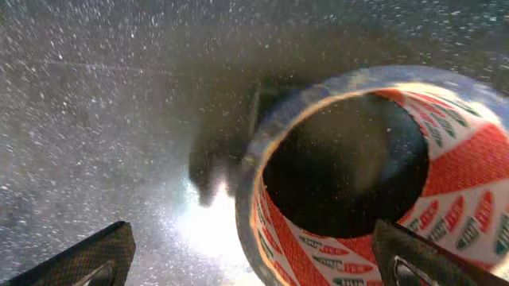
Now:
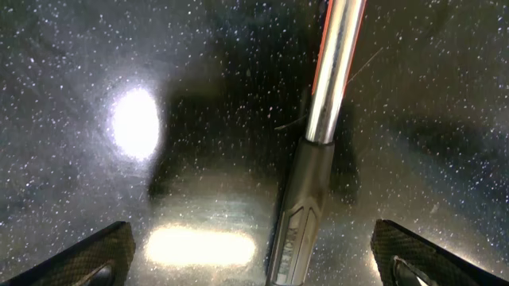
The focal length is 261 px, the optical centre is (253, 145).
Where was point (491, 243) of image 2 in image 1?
out of view
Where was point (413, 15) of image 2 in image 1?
out of view
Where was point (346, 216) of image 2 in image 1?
out of view
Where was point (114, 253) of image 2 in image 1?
on the gripper
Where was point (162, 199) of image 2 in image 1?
out of view
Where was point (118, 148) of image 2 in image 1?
out of view
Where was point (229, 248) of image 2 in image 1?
out of view
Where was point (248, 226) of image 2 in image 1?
out of view
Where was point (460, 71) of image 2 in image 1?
out of view
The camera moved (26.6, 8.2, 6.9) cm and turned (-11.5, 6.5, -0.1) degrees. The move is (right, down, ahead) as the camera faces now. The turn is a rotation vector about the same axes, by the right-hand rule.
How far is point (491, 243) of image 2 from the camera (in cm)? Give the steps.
In image 1: out of view, so can't triangulate
Estimated depth ≈ 12.2 cm
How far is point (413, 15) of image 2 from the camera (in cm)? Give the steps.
In image 1: out of view, so can't triangulate
Estimated depth ≈ 8.9 cm
